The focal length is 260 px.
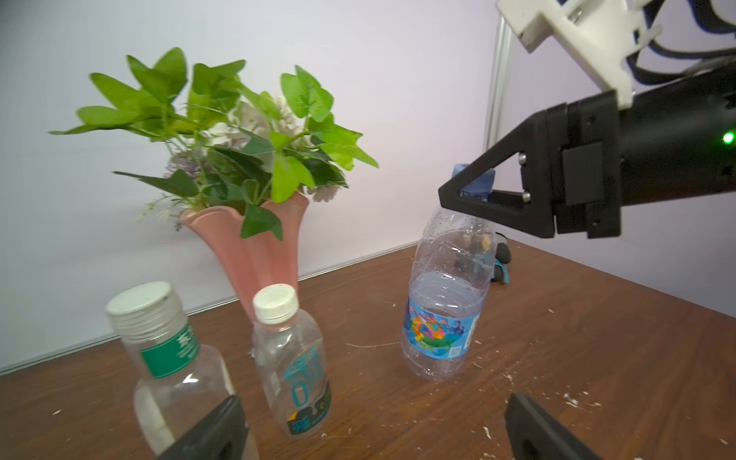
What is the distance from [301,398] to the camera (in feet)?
0.86

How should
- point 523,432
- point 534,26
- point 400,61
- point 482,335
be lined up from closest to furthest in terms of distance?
point 523,432
point 534,26
point 482,335
point 400,61

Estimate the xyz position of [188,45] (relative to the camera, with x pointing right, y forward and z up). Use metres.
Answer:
(-0.280, 0.438, 0.267)

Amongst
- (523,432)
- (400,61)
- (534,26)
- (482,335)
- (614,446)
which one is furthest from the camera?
(400,61)

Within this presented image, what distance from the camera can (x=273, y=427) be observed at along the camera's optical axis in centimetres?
29.5

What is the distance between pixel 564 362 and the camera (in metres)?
0.36

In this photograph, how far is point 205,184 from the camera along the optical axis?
0.28 m

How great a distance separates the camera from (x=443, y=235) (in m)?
0.22

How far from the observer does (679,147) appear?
0.401 feet

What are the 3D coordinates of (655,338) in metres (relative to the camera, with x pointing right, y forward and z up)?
(0.451, 0.394, -0.158)

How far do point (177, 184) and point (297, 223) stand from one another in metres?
0.13

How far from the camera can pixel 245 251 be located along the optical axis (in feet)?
1.01

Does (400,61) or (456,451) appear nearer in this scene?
(456,451)

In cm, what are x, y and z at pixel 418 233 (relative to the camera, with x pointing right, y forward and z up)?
(14.9, 76.7, -1.4)

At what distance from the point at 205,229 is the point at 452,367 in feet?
0.95

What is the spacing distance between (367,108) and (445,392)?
1.737 ft

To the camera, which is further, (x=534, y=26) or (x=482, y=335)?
(x=482, y=335)

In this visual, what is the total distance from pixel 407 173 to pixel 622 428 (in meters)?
0.57

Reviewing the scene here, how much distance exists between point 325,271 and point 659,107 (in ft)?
1.88

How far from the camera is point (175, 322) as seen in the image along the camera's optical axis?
0.19m

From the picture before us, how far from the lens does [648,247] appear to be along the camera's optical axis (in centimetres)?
51.3

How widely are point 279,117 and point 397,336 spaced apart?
336mm

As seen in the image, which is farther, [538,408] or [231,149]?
[231,149]
